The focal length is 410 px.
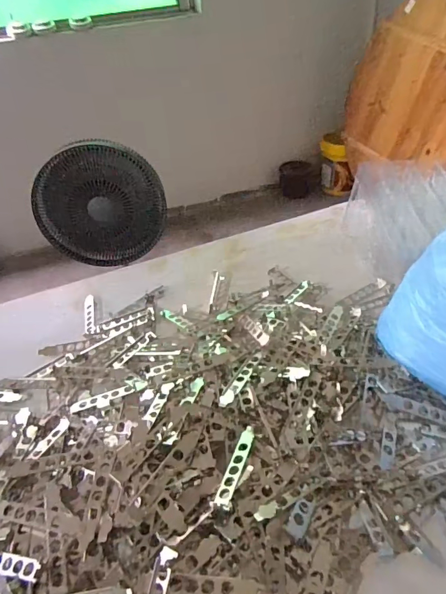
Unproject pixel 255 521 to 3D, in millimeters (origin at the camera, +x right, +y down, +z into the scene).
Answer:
(35, 240, 439)

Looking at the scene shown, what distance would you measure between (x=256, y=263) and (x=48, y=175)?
60.0 centimetres

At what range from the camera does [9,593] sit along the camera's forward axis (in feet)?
1.35

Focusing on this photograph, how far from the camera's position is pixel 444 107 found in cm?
210.2

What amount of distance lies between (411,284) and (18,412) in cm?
58.6

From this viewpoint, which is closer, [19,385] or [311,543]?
[311,543]

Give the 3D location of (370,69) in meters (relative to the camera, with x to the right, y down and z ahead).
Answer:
(0.866, -1.335, 2.401)

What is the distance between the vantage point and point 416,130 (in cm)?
224.2

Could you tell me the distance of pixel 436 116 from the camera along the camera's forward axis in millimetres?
2144

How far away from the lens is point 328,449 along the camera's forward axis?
1.618ft

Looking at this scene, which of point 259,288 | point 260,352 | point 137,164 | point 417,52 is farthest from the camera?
point 417,52

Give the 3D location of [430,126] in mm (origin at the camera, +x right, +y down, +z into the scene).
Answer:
(1106, -910, 2183)

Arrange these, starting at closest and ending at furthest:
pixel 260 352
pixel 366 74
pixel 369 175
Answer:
pixel 260 352 < pixel 369 175 < pixel 366 74

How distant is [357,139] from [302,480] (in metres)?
2.53

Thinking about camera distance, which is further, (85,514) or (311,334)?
(311,334)

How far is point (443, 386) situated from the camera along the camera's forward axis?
0.54 m

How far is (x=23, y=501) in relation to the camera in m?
0.48

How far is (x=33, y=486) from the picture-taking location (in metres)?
0.49

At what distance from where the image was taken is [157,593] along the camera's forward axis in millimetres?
377

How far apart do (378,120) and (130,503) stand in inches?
101.28

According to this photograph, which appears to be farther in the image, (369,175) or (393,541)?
(369,175)

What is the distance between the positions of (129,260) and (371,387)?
85.2cm

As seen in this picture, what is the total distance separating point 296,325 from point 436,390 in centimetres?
21.7
